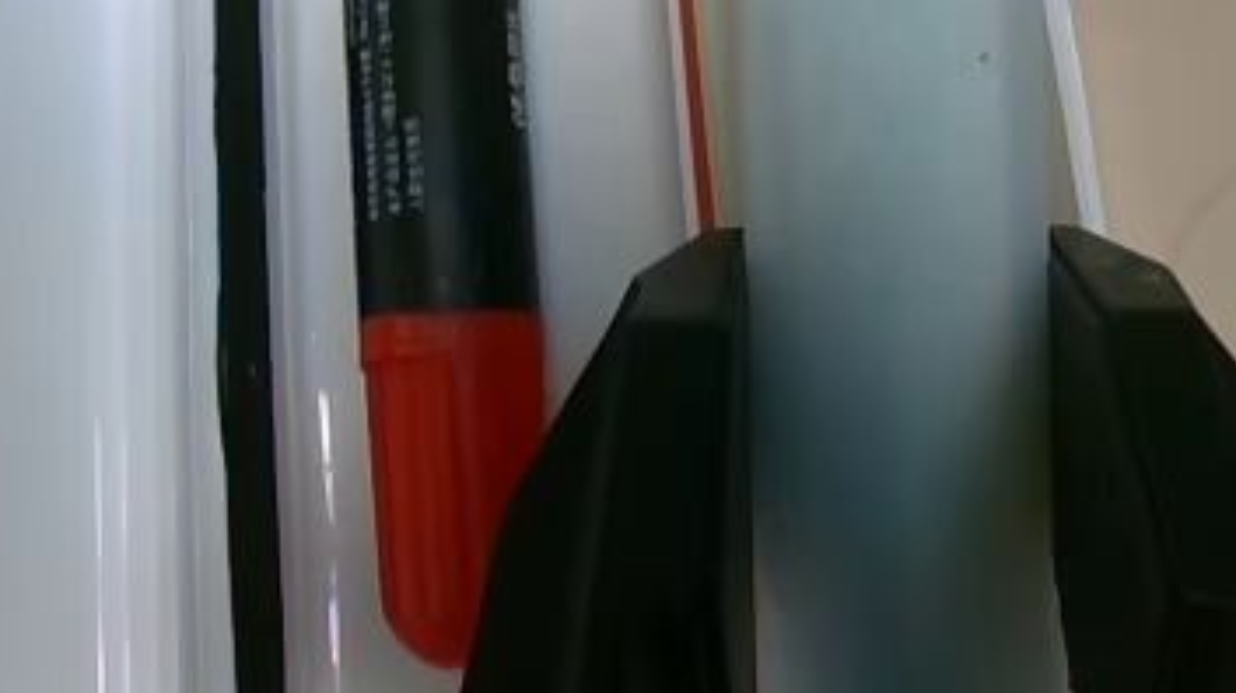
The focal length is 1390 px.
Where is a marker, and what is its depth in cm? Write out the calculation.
Pixel: (432, 8)
Opposite edges: (346, 77), (518, 68)
Span in pixels = sqrt((518 - 346)^2 + (77 - 68)^2) = 172 px
Physical span ≈ 1.7 cm
Distance from the camera = focal length * physical span / span in pixels = 1390 * 1.7 / 172 = 13.7 cm
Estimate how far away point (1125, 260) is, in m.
0.11
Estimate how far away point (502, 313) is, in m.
0.13
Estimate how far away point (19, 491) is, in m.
0.12
